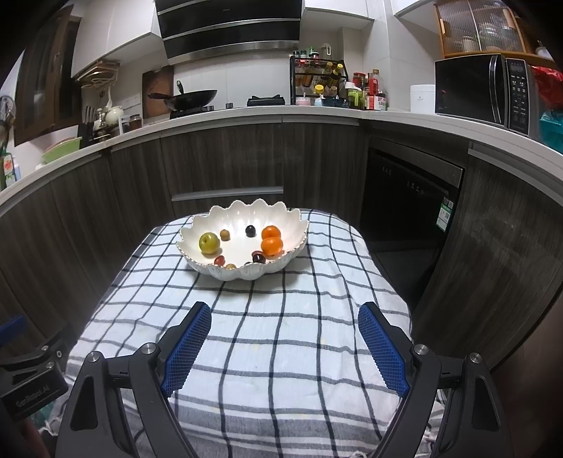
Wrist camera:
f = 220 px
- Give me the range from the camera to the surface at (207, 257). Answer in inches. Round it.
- 18 in
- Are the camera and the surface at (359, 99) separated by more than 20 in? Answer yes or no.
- yes
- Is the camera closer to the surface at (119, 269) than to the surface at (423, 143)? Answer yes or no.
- no
